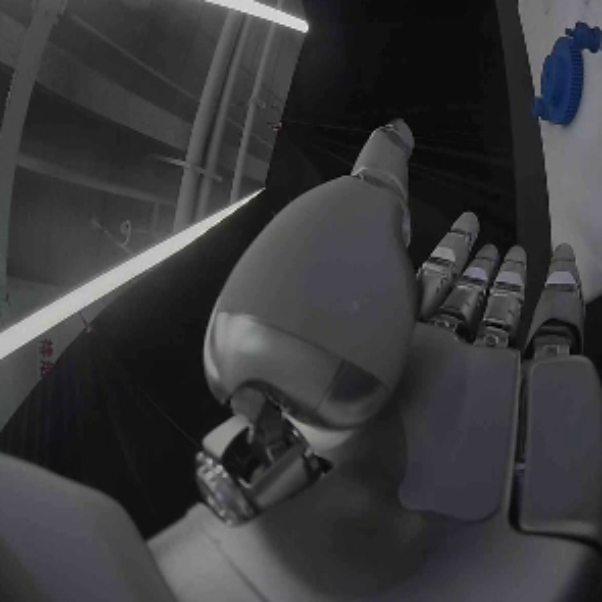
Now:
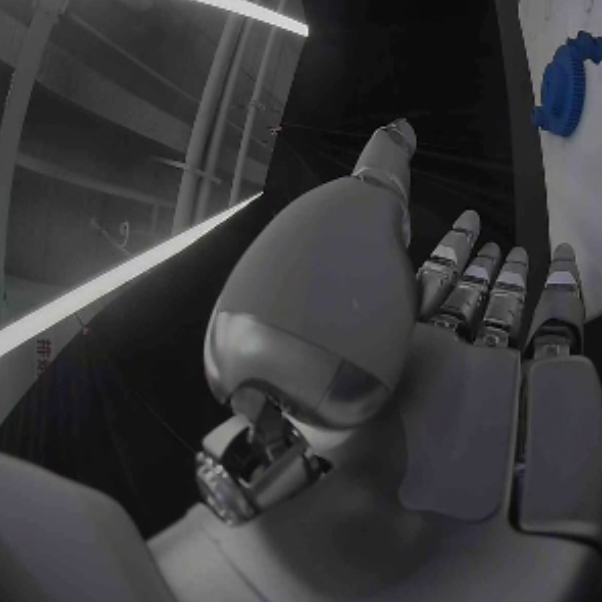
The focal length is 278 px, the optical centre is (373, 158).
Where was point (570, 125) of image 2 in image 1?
[569, 113]
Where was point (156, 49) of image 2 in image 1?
[155, 48]
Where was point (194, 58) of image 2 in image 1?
[194, 56]
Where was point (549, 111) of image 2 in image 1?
[549, 101]
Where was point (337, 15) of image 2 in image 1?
[337, 11]
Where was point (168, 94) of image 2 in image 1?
[168, 93]
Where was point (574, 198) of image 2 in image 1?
[573, 185]
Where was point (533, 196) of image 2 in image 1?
[534, 186]
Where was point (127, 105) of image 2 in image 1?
[127, 103]
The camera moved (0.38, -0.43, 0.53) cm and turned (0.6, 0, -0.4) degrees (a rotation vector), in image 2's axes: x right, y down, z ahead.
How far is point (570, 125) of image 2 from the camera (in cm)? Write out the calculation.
Match in image 1: (569, 113)
Lens distortion: too large to triangulate
Estimated depth ≈ 16.6 cm
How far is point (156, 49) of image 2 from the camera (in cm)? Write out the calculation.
Match in image 1: (155, 48)
Lens distortion: too large to triangulate
Estimated depth ≈ 175.7 cm
